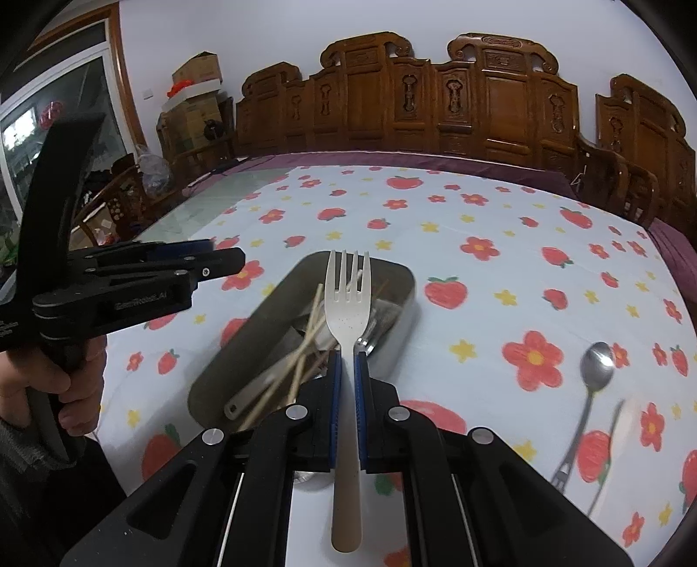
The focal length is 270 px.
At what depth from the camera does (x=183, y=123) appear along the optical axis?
1344 millimetres

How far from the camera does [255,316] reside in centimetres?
23.2

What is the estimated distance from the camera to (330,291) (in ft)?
0.488

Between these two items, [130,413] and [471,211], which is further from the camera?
[471,211]

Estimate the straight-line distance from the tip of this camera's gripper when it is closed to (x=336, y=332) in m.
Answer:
0.019

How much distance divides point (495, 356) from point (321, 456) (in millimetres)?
212

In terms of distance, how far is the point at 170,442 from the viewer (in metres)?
0.191

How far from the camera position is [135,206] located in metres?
1.063

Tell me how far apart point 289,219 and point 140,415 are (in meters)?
0.407

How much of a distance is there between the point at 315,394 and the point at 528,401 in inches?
7.74

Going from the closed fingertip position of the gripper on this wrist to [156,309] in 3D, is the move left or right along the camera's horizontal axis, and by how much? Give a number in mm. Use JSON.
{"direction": "left", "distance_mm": 85}

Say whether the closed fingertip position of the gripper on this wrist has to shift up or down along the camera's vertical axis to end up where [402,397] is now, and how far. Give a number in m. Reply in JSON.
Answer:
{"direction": "down", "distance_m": 0.049}

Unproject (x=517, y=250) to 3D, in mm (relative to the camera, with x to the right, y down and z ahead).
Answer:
(242, -63, 323)

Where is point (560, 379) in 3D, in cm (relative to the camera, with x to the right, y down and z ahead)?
(19.9, 7.9, 18.2)

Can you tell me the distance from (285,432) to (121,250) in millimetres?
173

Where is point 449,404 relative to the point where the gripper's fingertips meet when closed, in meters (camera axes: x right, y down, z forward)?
(0.083, 0.053, 0.067)

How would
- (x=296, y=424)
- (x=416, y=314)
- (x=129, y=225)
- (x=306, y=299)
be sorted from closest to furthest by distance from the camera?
(x=296, y=424) < (x=416, y=314) < (x=306, y=299) < (x=129, y=225)

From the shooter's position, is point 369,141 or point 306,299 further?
point 369,141

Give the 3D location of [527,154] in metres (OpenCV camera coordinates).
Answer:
(0.781, -0.605, 0.850)

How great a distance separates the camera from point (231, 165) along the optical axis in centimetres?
150.4

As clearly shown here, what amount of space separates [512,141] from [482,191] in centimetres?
74.3

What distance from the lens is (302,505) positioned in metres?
0.151

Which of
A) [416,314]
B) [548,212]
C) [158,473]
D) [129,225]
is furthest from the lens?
[129,225]

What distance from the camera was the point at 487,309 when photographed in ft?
0.853

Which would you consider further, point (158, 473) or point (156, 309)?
point (156, 309)

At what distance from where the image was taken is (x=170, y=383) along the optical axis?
24.5 centimetres

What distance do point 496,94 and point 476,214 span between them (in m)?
0.939
